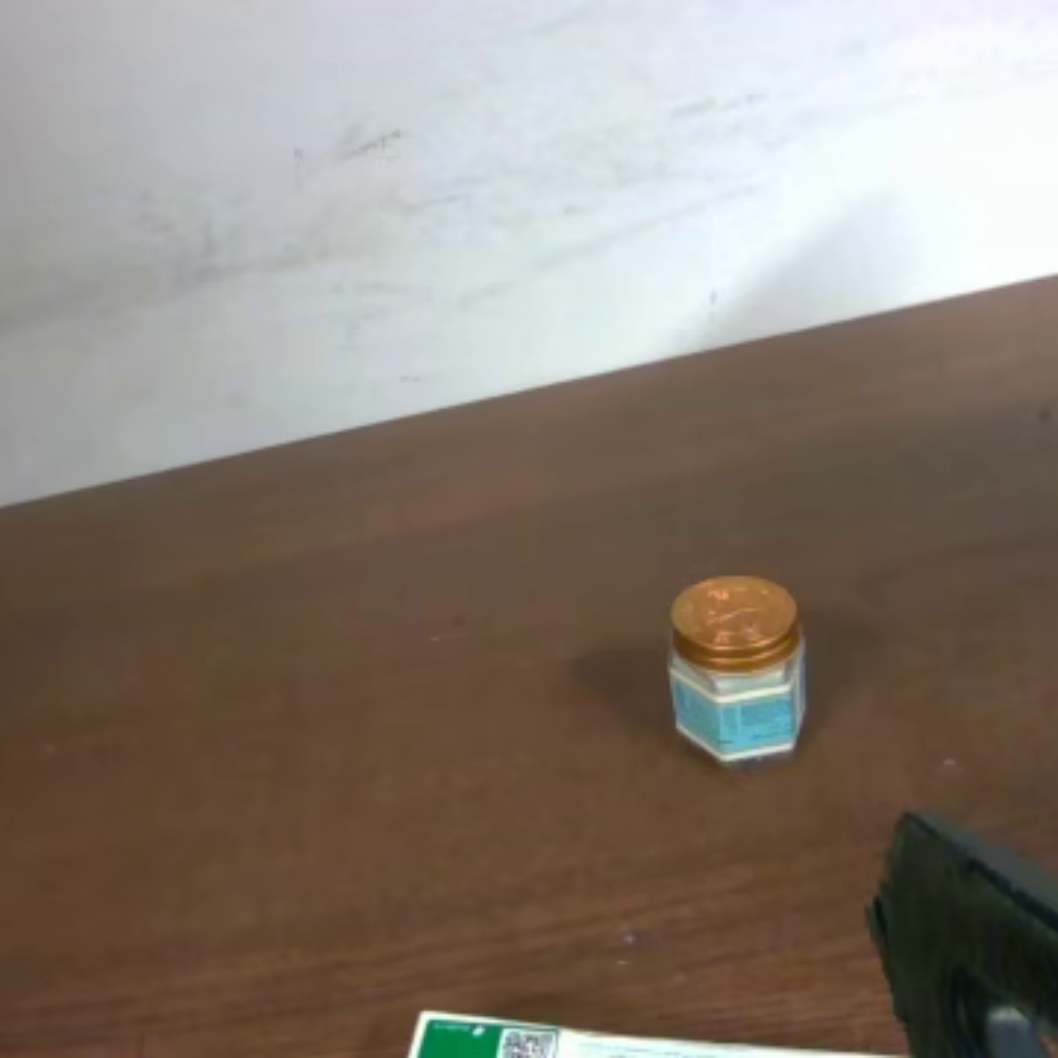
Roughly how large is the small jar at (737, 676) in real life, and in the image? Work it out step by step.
True size ≈ 6.1 cm
Edge pixels: (737, 577), (737, 762)
Size in the image = 762 - 577 = 185 px
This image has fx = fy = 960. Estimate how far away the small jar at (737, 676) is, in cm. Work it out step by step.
Depth = focal length × true size / size in the image = 960 × 6.1 / 185 = 31.7 cm
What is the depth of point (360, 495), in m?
0.550
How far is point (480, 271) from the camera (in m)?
0.587
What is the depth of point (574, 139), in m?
0.549
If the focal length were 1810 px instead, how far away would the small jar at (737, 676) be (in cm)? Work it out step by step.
Depth = focal length × true size / size in the image = 1810 × 6.1 / 185 = 59.7 cm
